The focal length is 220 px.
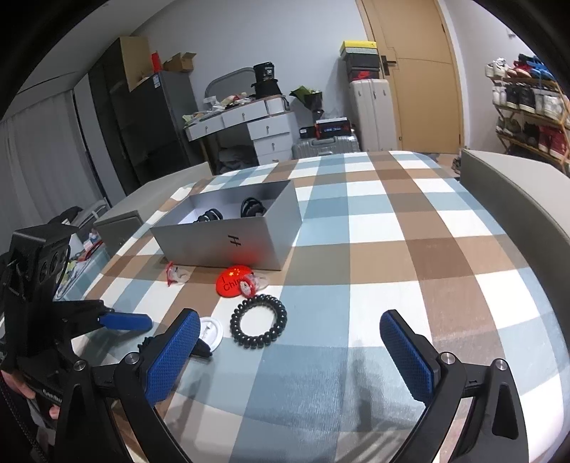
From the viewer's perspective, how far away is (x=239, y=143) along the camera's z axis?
2082 mm

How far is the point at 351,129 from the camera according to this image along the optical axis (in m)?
1.289

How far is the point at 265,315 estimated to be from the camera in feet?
0.606

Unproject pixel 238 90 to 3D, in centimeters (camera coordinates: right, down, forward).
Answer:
(-51.0, -153.3, 169.8)

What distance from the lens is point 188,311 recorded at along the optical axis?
0.328 ft

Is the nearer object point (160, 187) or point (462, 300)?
point (462, 300)

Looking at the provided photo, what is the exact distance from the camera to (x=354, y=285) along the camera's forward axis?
190mm

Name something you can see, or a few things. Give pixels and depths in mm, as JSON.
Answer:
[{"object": "worktop", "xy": [392, 228], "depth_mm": 245}]

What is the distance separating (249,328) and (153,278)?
189 millimetres

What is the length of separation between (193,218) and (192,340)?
28.2cm

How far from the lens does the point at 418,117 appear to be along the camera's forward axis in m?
1.620

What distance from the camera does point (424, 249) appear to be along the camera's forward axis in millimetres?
204

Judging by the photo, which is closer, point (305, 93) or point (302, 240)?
point (302, 240)

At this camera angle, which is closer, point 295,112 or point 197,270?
point 197,270

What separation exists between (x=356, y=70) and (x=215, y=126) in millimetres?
1255

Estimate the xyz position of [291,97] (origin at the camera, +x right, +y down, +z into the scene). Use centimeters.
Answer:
(0.7, -139.4, 170.3)

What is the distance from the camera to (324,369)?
5.27 inches

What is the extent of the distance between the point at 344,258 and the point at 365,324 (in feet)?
0.273
